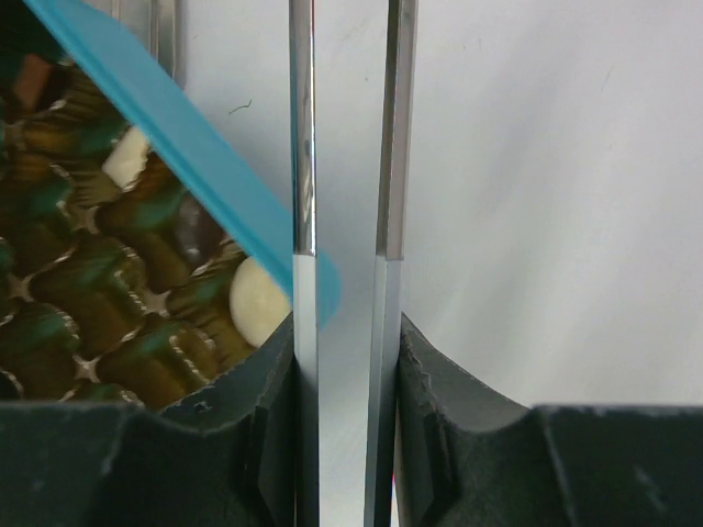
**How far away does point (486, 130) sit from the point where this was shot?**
0.309 m.

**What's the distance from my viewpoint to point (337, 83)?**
0.312 m.

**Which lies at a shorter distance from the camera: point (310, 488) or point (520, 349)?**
Point (310, 488).

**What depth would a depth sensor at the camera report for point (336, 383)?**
0.290 m.

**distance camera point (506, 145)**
0.308 m.

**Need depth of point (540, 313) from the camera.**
0.296 m.

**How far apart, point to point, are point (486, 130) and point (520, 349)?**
0.142 m.

